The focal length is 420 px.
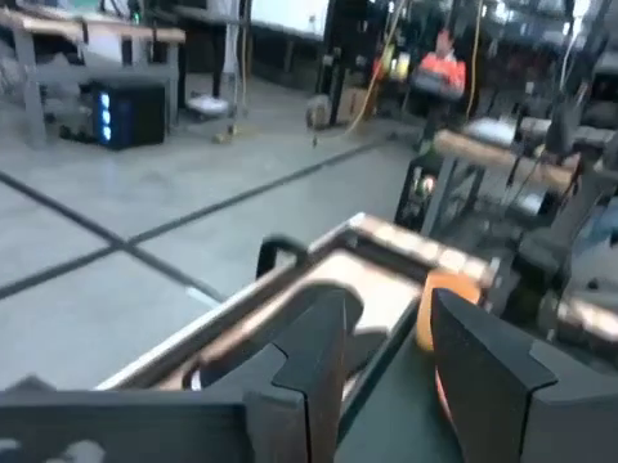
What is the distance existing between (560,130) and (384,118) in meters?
5.403

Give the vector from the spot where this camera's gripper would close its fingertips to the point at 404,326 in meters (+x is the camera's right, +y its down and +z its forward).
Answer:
(0.130, 0.128, 0.535)

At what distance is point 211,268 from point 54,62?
2.108 meters

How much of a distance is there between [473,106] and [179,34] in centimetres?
293.8

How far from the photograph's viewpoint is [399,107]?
5.357 m

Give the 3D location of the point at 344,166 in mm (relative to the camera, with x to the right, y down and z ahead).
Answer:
(351, -630, 4046)

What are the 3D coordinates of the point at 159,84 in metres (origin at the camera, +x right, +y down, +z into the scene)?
(-1.198, -1.188, 3.488)

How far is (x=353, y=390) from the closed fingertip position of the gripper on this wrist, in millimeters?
440

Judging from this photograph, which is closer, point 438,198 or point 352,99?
point 438,198

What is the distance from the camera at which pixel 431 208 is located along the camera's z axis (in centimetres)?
220.0

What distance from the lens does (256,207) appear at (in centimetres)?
295.3

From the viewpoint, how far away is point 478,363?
0.238 feet

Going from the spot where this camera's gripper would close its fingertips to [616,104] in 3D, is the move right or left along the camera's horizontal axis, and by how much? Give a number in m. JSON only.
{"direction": "right", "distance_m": 0.319}

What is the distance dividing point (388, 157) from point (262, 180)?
5.723 feet

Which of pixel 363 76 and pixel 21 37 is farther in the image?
pixel 363 76

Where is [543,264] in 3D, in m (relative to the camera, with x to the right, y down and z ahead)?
(0.373, 0.052, 0.628)

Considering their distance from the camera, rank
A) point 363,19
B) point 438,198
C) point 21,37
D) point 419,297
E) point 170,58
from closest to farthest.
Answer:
point 419,297, point 438,198, point 21,37, point 170,58, point 363,19

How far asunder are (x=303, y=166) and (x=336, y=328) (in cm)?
382.6

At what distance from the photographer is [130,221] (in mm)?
2533

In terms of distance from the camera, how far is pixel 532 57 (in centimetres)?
440.8

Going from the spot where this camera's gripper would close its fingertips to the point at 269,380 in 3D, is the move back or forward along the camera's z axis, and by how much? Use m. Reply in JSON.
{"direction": "back", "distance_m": 0.046}

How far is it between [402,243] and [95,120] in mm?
3207

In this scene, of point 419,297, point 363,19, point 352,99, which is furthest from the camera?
point 352,99

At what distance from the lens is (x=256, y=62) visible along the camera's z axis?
626.0 cm

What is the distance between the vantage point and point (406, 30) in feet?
15.115

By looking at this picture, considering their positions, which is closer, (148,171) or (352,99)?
(148,171)

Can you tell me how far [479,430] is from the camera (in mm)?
73
